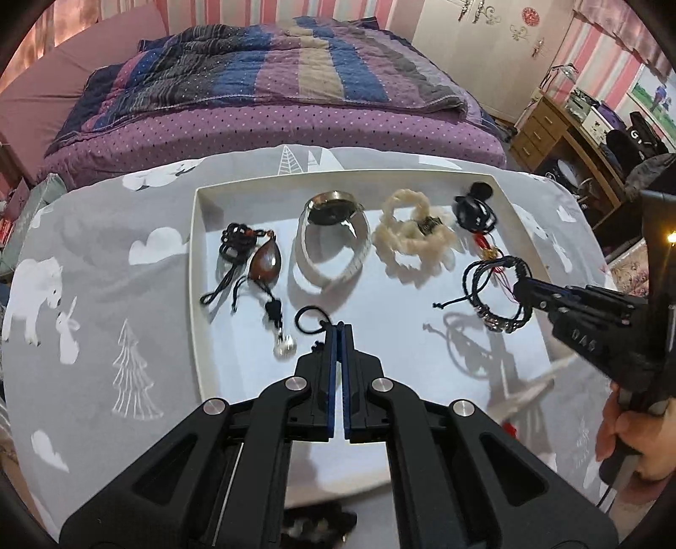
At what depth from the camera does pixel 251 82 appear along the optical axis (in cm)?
73.7

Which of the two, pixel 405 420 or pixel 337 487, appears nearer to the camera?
pixel 405 420

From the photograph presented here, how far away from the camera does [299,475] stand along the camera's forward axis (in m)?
0.14

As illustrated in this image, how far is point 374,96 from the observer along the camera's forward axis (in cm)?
79.3

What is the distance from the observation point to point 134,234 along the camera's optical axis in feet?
0.63

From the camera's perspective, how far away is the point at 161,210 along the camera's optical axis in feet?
0.68

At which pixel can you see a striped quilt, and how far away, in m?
(271, 71), 0.797 m

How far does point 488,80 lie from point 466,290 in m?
2.74

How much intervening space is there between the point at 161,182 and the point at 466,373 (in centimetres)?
35.0

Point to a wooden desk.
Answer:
(562, 130)

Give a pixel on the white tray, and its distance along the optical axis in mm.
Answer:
(195, 270), 166 mm

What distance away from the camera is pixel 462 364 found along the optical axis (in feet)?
0.63

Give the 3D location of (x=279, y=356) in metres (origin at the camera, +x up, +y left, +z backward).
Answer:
(-0.061, 0.041, -0.175)

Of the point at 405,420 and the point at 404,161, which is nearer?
the point at 405,420

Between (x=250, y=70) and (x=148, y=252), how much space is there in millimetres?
1015

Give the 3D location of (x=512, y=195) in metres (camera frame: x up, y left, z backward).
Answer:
(0.110, -0.258, -0.314)

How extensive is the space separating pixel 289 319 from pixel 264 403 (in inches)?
4.79

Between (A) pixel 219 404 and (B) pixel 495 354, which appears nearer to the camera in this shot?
(A) pixel 219 404

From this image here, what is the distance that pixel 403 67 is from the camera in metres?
1.01

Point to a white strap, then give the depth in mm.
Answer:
[334, 236], 226 mm

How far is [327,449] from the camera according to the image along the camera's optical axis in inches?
5.90
